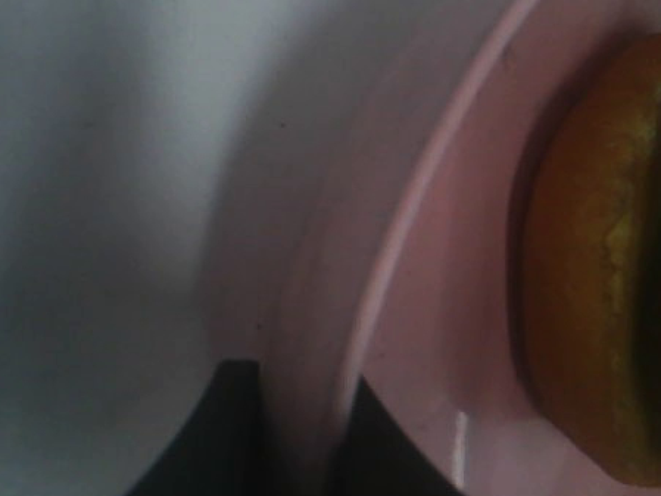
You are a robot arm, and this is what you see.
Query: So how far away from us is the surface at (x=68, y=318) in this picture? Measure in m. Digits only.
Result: 0.110
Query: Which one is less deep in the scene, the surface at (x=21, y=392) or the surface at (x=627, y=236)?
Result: surface at (x=21, y=392)
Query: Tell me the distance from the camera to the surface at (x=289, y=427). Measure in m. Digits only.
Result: 0.093
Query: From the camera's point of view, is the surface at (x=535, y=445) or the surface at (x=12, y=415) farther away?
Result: surface at (x=535, y=445)
